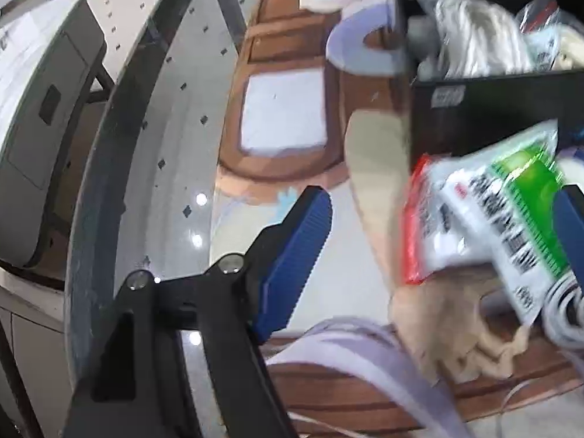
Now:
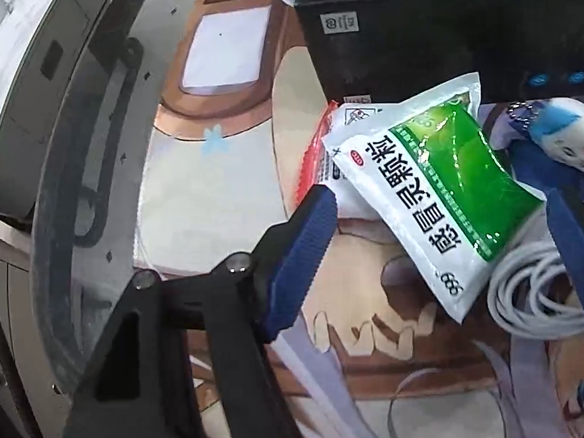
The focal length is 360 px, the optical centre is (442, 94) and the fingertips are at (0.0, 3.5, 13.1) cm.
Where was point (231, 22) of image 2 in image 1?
[283, 84]
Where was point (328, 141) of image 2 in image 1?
[433, 200]
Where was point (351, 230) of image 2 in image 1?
[447, 274]
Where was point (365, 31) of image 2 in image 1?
[464, 102]
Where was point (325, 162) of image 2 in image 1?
[428, 218]
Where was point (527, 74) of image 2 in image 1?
[577, 128]
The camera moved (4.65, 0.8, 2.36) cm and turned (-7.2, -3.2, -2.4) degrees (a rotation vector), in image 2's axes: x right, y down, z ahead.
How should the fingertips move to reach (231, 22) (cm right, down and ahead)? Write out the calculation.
In image 1: (283, 84)
Lens distortion: too large to triangulate
Depth ~ 20.4 cm
Right of the camera ~ -13.9 cm
Down from the camera ~ -4.8 cm
From the fingertips = (right, down, depth) - fingertips = (-13.9, -4.8, 20.4) - (0.0, 3.5, 13.1) = (-13.9, -8.3, 7.3) cm
Between the fingers? no
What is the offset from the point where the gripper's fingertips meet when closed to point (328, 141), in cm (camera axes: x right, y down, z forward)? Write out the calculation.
In image 1: (433, 200)
Lens distortion: small
Corrected for the turn = (433, 200) rotated by (7.2, 3.2, 2.4) degrees = (450, 152)
Shift in x = 450 - 328 = 122 px
Pixels from centre = 450 - 442 = 8 px
Depth = (focal length * move right - pixels from centre * move ahead) / shift = (360 * 4.65 - 8 * 2.36) / 122 = (1674 - 18.88) / 122 = 1655.12 / 122 = 13.6 cm
Right of the camera ~ -4.5 cm
Down from the camera ~ 1.8 cm
From the fingertips = (right, down, depth) - fingertips = (-4.5, 1.8, 13.6) - (0.0, 3.5, 13.1) = (-4.5, -1.7, 0.5) cm
Between the fingers? maybe
